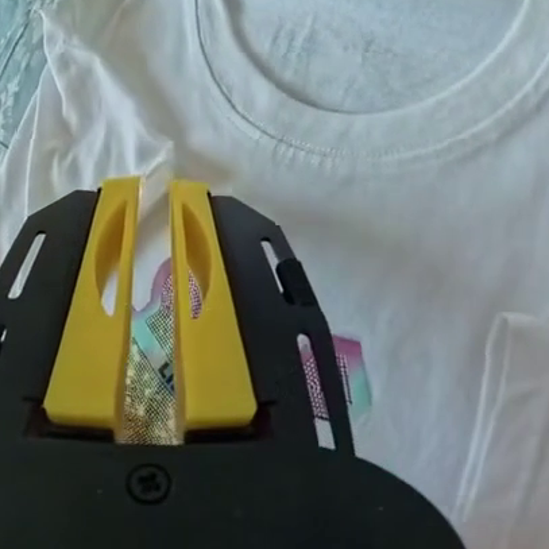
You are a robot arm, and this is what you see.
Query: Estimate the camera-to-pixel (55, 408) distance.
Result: 5.7 centimeters.
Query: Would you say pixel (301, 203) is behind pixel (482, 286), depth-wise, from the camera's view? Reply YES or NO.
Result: YES.
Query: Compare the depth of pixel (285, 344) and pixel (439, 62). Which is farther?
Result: Pixel (439, 62).
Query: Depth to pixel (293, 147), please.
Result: 17.7 centimeters.
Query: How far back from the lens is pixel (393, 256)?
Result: 15.8 centimeters.
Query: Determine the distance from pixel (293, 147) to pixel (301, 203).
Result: 2.8 centimeters.
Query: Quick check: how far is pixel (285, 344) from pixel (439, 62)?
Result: 14.8 centimeters.
